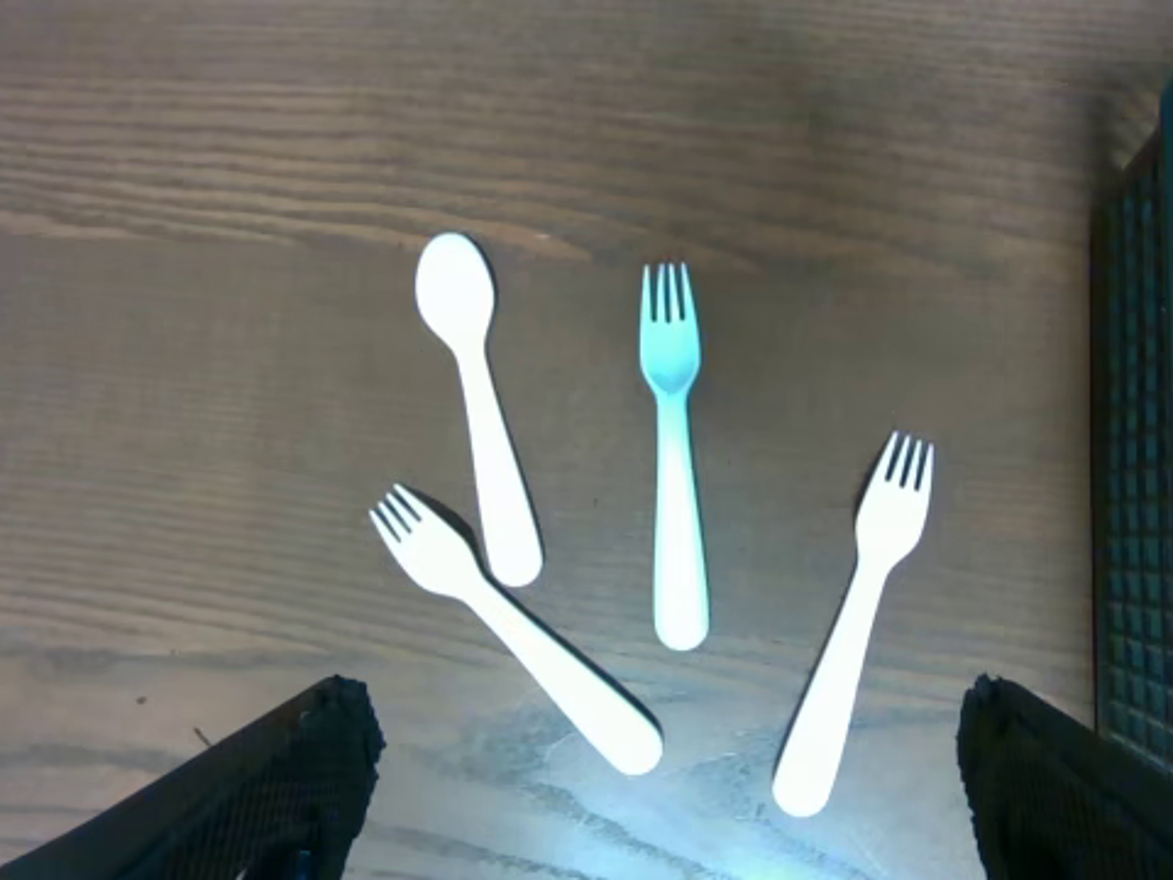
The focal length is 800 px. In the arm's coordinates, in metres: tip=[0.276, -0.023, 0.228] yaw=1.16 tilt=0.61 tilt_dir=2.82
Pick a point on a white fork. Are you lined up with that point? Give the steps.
White fork: pixel (893, 509)
Spot straight below the gripper: (687, 609)
Error right in the picture ≈ 0.083 m
Error up in the picture ≈ 0.042 m
Picture right, in the arm's axes = (cos(yaw), sin(yaw)) = (cos(1.16), sin(1.16)) = (0.399, 0.917)
Picture up, in the arm's axes = (-sin(yaw), cos(yaw)) = (-0.917, 0.399)
Move = error right · picture right + error up · picture up = 0.083 · (0.399, 0.917) + 0.042 · (-0.917, 0.399) = (-0.005, 0.093) m
New position = tip + move = (0.276, -0.023) + (-0.005, 0.093) = (0.271, 0.070) m
Distance to move = √((-0.005)² + 0.093²) = 0.093 m
Lined up (within 0.02 m)? 0.093 ≥ 0.02, so no
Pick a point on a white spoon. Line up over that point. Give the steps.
White spoon: pixel (453, 284)
Spot straight below the gripper: (687, 609)
Error right in the picture ≈ -0.105 m
Error up in the picture ≈ 0.139 m
Picture right, in the arm's axes = (cos(yaw), sin(yaw)) = (cos(1.16), sin(1.16)) = (0.399, 0.917)
Picture up, in the arm's axes = (-sin(yaw), cos(yaw)) = (-0.917, 0.399)
Move = error right · picture right + error up · picture up = -0.105 · (0.399, 0.917) + 0.139 · (-0.917, 0.399) = (-0.169, -0.041) m
New position = tip + move = (0.276, -0.023) + (-0.169, -0.041) = (0.107, -0.064) m
Distance to move = √((-0.169)² + (-0.041)²) = 0.174 m
Already lined up (within 0.02 m)? 0.174 ≥ 0.02, so no
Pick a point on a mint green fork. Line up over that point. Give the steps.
Mint green fork: pixel (670, 338)
Spot straight below the gripper: (687, 609)
Error right in the picture ≈ -0.008 m
Error up in the picture ≈ 0.113 m
Picture right, in the arm's axes = (cos(yaw), sin(yaw)) = (cos(1.16), sin(1.16)) = (0.399, 0.917)
Picture up, in the arm's axes = (-sin(yaw), cos(yaw)) = (-0.917, 0.399)
Move = error right · picture right + error up · picture up = -0.008 · (0.399, 0.917) + 0.113 · (-0.917, 0.399) = (-0.107, 0.038) m
New position = tip + move = (0.276, -0.023) + (-0.107, 0.038) = (0.169, 0.015) m
Distance to move = √((-0.107)² + 0.038²) = 0.114 m
Already lined up (within 0.02 m)? 0.114 ≥ 0.02, so no
